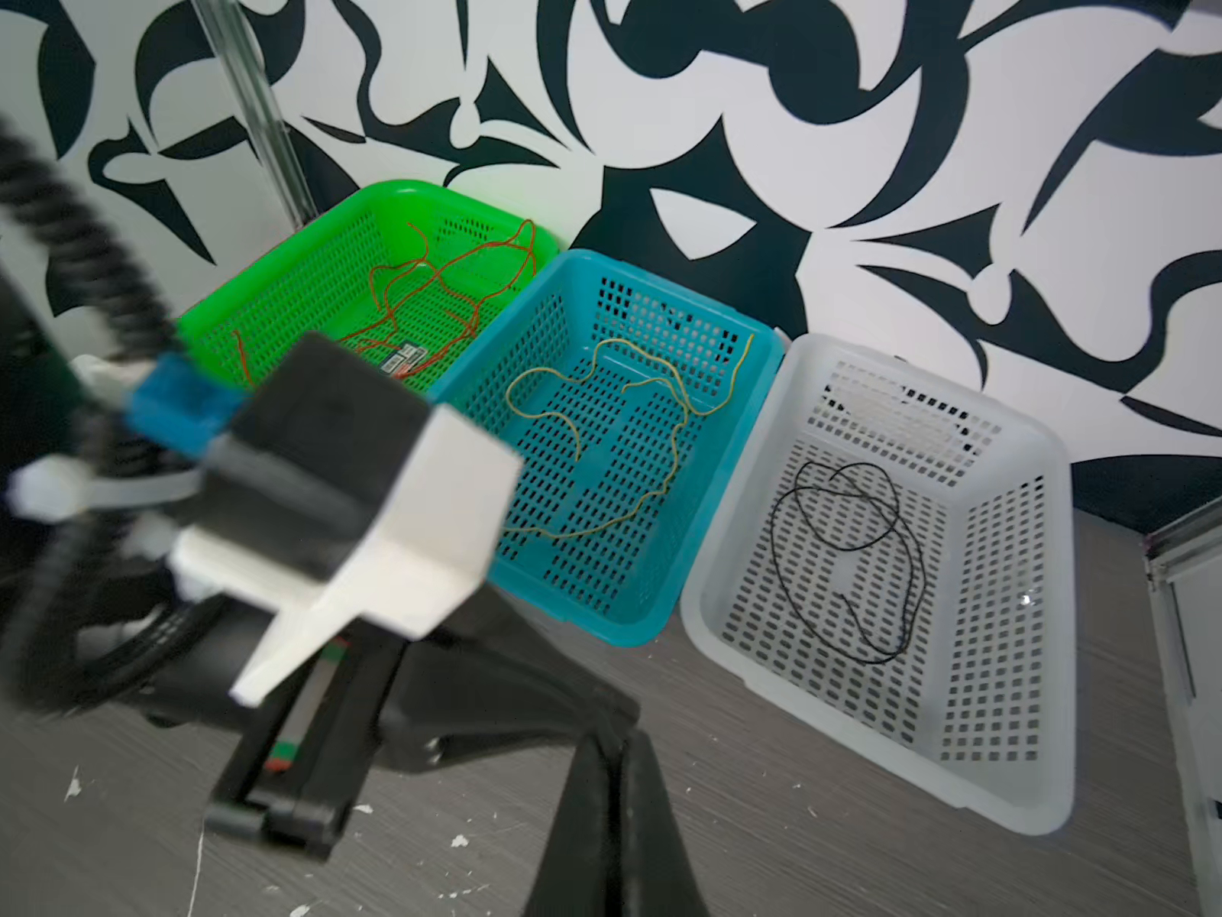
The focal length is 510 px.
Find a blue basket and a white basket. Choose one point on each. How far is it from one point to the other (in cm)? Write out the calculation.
Blue basket: at (608, 581), depth ≈ 47.1 cm
White basket: at (959, 714), depth ≈ 42.2 cm
Difference across the image ≈ 30.5 cm
Depth difference = 47.1 - 42.2 = 4.9 cm
Total distance = √(difference across the image² + depth difference²) = √(30.5² + 4.9²) = 30.9 cm
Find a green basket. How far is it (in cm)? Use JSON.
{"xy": [302, 291], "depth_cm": 55.9}
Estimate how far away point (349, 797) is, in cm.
12.6
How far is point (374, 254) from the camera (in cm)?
63.1
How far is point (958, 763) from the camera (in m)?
0.397
